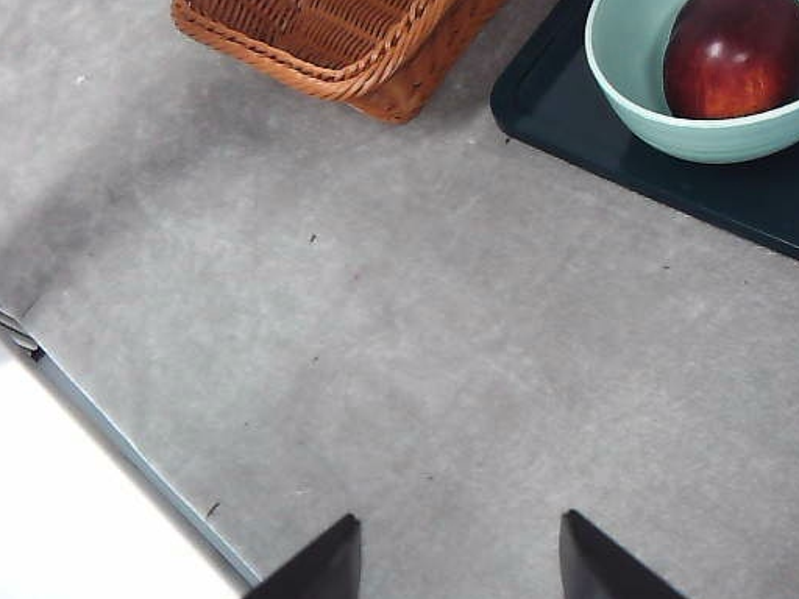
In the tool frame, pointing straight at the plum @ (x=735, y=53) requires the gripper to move up.
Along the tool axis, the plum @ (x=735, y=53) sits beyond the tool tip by 20 cm.
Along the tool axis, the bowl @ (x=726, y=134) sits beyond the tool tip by 18 cm.
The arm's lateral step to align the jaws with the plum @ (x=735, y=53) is 11 cm right.
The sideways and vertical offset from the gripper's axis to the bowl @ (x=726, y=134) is 10 cm right and 6 cm up.
